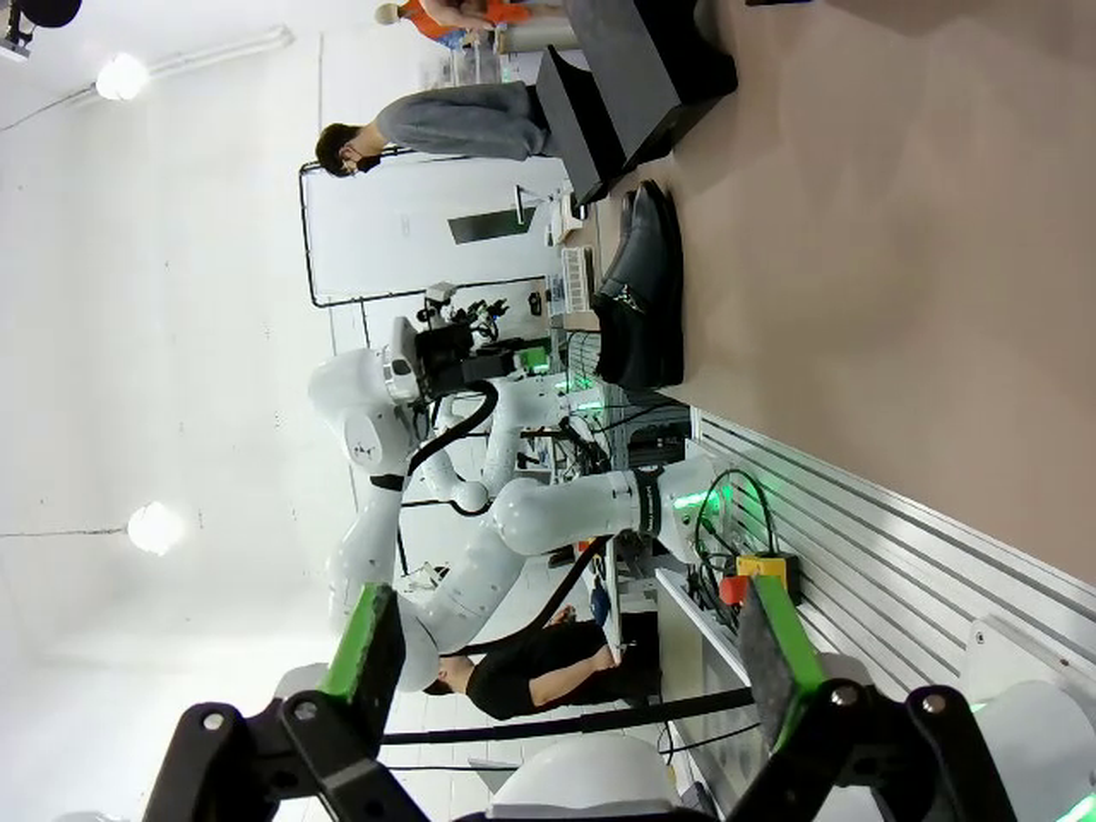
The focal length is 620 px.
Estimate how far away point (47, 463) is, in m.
4.12
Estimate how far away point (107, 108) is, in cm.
405.1
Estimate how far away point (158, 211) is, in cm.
436.5
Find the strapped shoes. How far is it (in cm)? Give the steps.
Pixel: (643, 291)
Edge pixels: (601, 285), (682, 285)
Size in the image = 682 - 601 = 81 px
Real size ≈ 10.5 cm
Depth = focal length × real size / size in the image = 620 × 10.5 / 81 = 80.4 cm
